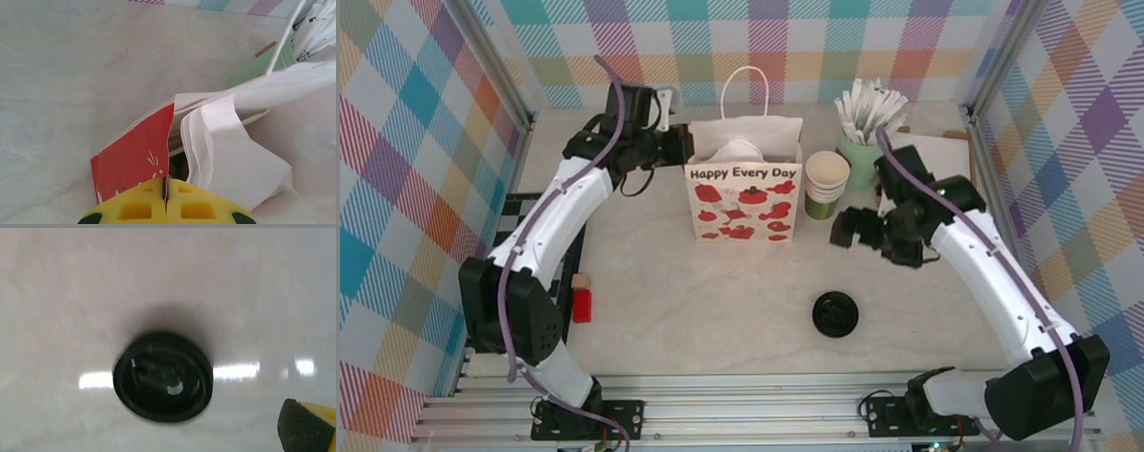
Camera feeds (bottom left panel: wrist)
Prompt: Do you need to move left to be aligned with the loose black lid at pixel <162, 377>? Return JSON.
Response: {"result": false}

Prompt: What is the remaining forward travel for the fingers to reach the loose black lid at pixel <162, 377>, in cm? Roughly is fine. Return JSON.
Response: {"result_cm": 15}

